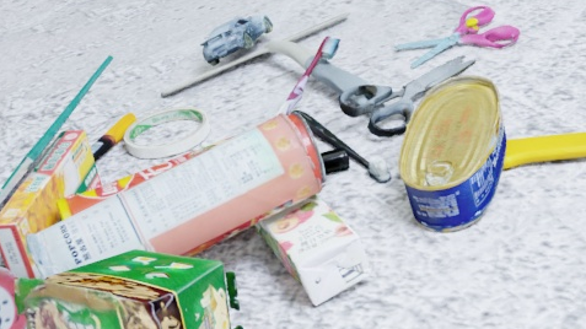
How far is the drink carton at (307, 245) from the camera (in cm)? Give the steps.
Opposite edges: (279, 212), (340, 293)
Physical size parallel to the image plane ~ 7.8 cm
Apparent size = sqrt((340 - 279)**2 + (293 - 212)**2) = 101 px
Focal length ~ 1130 px
Depth = focal length * physical size / apparent size = 1130 * 7.8 / 101 = 87.3 cm
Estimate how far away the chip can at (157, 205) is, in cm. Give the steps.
Opposite edges: (37, 276), (315, 145)
Physical size parallel to the image plane ~ 23.0 cm
Apparent size = sqrt((315 - 37)**2 + (276 - 145)**2) = 307 px
Depth = focal length * physical size / apparent size = 1130 * 23.0 / 307 = 84.7 cm
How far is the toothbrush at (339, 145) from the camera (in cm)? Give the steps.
Opposite edges: (296, 110), (390, 179)
Physical size parallel to the image plane ~ 10.7 cm
Apparent size = sqrt((390 - 296)**2 + (179 - 110)**2) = 117 px
Depth = focal length * physical size / apparent size = 1130 * 10.7 / 117 = 103.3 cm
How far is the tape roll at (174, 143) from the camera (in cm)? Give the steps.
Opposite edges: (123, 147), (207, 122)
Physical size parallel to the image plane ~ 8.7 cm
Apparent size = sqrt((207 - 123)**2 + (147 - 122)**2) = 88 px
Depth = focal length * physical size / apparent size = 1130 * 8.7 / 88 = 111.7 cm
